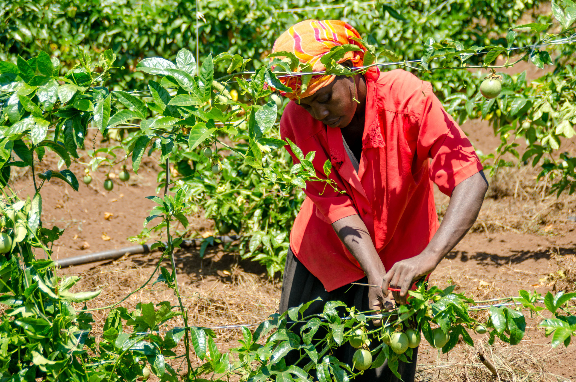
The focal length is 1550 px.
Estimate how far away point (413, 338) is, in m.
3.593
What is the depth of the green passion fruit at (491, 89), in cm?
370.0
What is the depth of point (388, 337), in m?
3.611
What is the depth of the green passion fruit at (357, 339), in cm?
361.2
